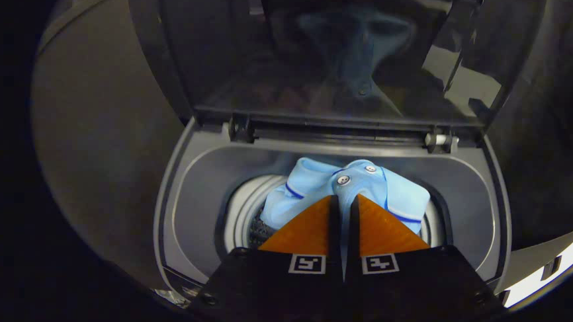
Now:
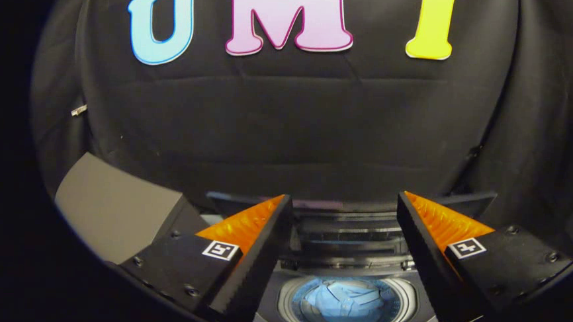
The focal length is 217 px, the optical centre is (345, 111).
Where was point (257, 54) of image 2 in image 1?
out of view
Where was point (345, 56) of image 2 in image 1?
out of view
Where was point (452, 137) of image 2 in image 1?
hidden
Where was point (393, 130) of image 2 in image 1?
hidden
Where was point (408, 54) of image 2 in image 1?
out of view
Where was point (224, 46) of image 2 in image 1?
out of view
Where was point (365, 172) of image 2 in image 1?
hidden
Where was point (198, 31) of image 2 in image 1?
out of view
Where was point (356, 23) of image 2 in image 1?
out of view
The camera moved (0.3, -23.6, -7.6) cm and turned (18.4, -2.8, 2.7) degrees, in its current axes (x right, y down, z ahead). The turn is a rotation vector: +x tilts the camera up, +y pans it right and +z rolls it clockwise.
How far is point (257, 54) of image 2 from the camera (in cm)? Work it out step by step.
In image 1: out of view, so can't triangulate
Estimated depth ≈ 55.9 cm
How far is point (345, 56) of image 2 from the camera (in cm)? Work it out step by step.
In image 1: out of view, so can't triangulate
Estimated depth ≈ 58.6 cm
